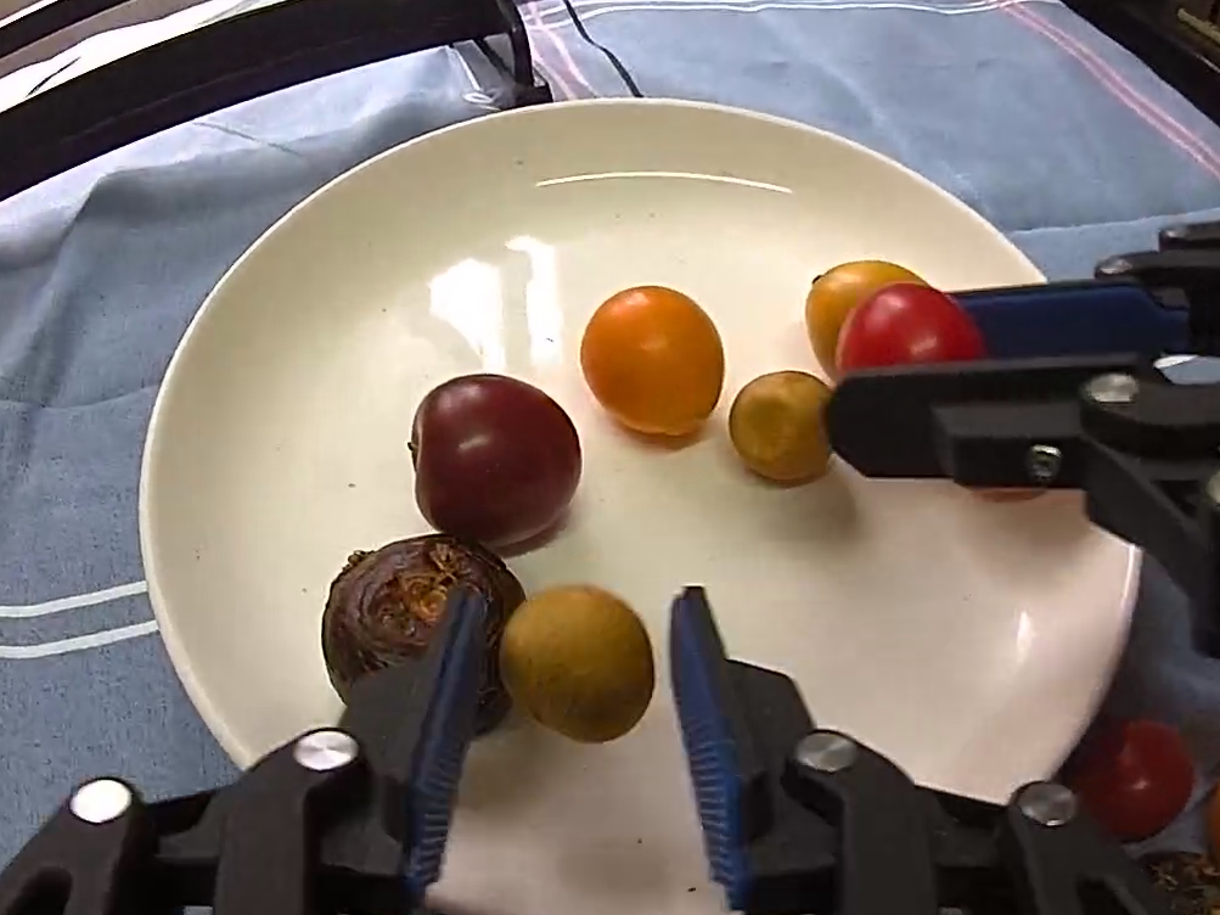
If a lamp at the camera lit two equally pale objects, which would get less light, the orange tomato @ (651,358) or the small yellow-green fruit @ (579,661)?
The orange tomato
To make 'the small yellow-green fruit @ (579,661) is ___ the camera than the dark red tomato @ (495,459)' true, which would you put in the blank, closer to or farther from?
Closer to
